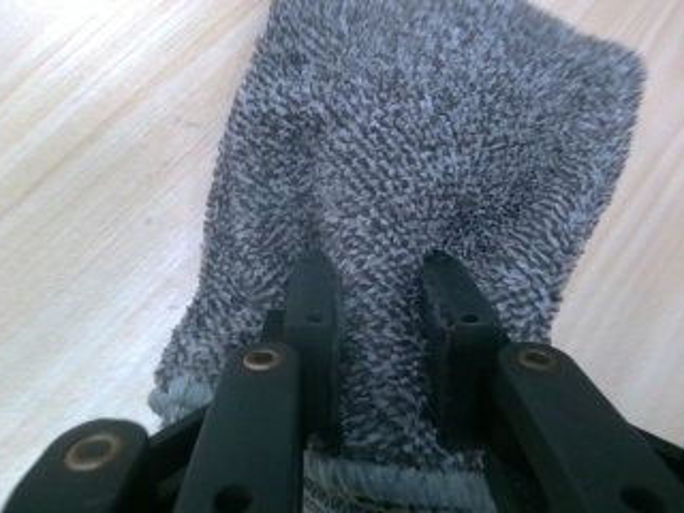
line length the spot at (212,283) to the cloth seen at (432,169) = 0.053 meters
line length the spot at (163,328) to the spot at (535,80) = 0.116 meters
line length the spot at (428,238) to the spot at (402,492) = 0.049 meters
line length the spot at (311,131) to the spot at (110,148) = 0.063 meters
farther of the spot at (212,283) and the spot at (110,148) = the spot at (110,148)
